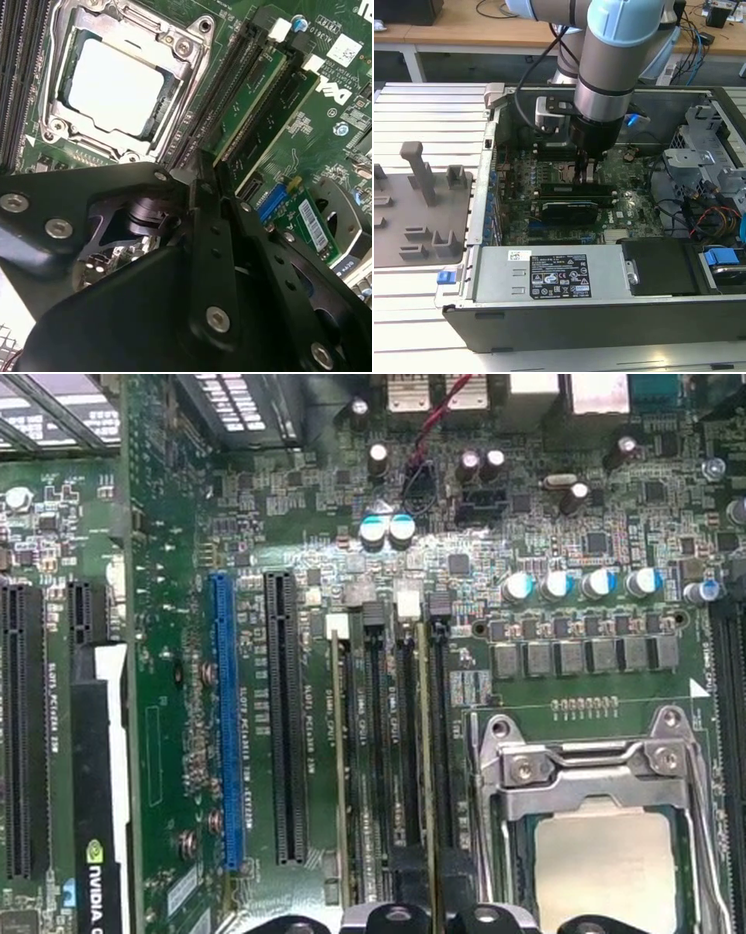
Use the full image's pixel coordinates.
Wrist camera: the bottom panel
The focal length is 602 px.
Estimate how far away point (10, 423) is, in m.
0.172
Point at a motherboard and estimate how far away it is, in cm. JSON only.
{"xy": [590, 500], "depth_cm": 19.7}
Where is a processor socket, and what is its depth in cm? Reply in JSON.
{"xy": [597, 854], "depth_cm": 18.4}
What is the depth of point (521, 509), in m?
0.196
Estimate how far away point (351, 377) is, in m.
0.182
